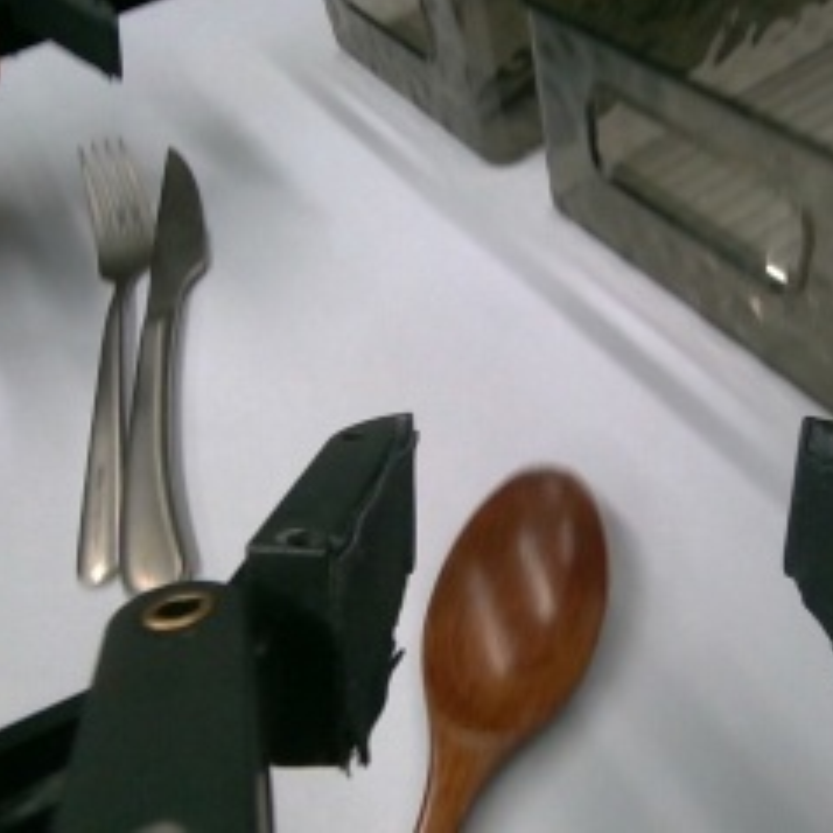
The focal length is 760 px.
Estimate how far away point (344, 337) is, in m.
0.26
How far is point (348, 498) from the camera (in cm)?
7.7
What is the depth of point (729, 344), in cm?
23.1
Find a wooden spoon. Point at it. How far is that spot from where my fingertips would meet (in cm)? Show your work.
Where the fingertips would meet: at (587, 457), depth ≈ 11.2 cm
Wooden spoon: at (516, 614), depth ≈ 17.3 cm
Forward = object depth − fingertip depth = 17.3 − 11.2 = 6.1 cm
Right of the fingertips ≈ -1.1 cm
Down from the fingertips ≈ 3.9 cm
Distance = √(forward² + right² + down²) = √(6.1² + (-1.1)² + 3.9²) = 7.3 cm
